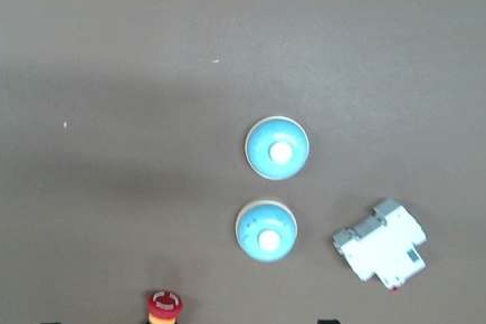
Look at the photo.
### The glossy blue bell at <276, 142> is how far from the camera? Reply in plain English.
The depth of the glossy blue bell at <276, 142> is 16.5 in.

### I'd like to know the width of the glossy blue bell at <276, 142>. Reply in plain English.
From the image, the width of the glossy blue bell at <276, 142> is estimated at 2.5 in.

